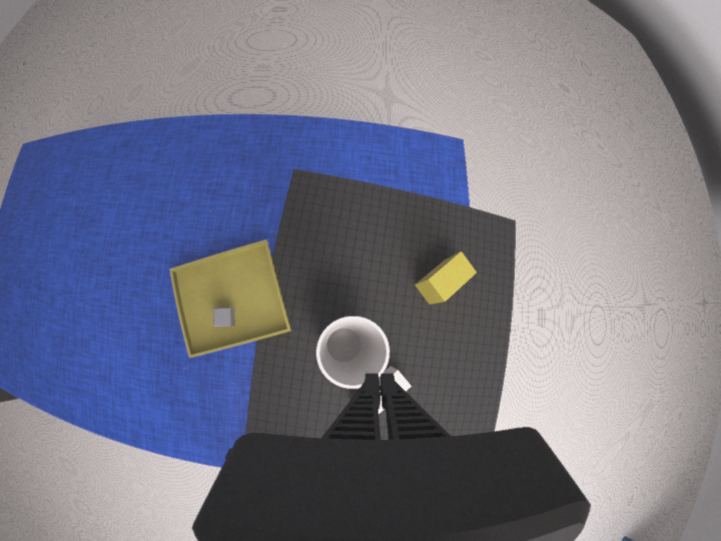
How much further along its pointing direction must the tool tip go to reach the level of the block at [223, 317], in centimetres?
Moving straight along its axis, the tool tip reaches the level of the block at [223, 317] after 19.7 centimetres.

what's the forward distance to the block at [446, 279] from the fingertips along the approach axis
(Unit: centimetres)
Ignoring sideways offset, the block at [446, 279] is ahead of the fingertips along the gripper's axis by 22.9 centimetres.

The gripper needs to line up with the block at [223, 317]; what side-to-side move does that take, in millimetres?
Measured sideways from the fingers, the position of the block at [223, 317] is 185 millimetres to the left.

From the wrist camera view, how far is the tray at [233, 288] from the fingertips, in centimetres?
The Euclidean distance from the gripper fingertips to the tray at [233, 288] is 29.7 centimetres.

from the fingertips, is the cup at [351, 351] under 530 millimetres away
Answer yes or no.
yes

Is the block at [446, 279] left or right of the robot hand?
Relative to my fingers, the block at [446, 279] is on my right.

